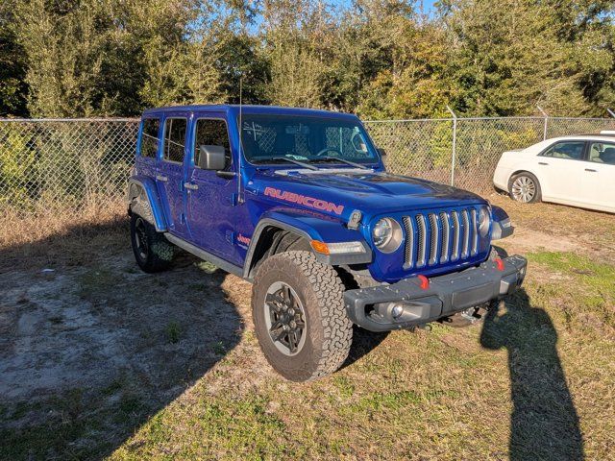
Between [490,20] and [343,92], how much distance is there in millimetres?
4753

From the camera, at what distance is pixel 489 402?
2.97 metres

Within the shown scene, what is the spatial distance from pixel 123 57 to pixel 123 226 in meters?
4.60

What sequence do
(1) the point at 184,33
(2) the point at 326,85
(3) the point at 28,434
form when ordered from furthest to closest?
(2) the point at 326,85 > (1) the point at 184,33 > (3) the point at 28,434

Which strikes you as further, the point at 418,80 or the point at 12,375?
the point at 418,80

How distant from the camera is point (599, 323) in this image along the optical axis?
4141 millimetres

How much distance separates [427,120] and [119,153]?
6.05 m

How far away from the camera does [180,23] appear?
11.0m

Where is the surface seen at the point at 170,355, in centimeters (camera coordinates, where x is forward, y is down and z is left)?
(347, 97, 106)

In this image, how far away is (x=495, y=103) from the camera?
13.5 m

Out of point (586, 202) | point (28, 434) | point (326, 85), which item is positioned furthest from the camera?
point (326, 85)

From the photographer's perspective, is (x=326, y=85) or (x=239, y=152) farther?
(x=326, y=85)

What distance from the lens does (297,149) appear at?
13.1 ft

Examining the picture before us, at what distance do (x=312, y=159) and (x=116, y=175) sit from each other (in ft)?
16.7

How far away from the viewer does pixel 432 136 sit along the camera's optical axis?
10.4 m

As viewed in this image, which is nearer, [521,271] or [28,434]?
[28,434]

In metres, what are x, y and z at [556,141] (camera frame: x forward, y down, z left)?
(9.16, -1.81, -5.08)

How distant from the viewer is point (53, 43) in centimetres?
801

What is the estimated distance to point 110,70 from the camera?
30.4 ft

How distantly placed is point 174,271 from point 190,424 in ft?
9.84

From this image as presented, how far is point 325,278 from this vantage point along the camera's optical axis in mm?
2816

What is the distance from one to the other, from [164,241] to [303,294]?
2814 millimetres

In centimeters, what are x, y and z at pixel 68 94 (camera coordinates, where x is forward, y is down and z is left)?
(826, -250, 438)
